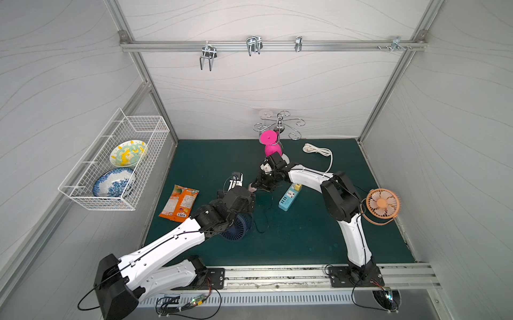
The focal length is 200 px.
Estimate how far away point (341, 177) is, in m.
0.597
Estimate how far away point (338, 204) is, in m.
0.568
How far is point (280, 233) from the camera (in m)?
0.865
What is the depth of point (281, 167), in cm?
78.4
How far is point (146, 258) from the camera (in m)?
0.432
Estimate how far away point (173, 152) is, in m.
1.229
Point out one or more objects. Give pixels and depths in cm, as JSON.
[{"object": "blue patterned bowl", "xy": [115, 182], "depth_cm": 64.2}, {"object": "aluminium base rail", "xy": [238, 278], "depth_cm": 76.4}, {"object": "orange snack packet", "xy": [181, 201], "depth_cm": 93.5}, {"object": "yellow patterned bowl", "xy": [127, 154], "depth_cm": 71.6}]
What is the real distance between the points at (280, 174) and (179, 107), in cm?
71.7
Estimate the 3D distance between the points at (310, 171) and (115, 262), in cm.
58.4
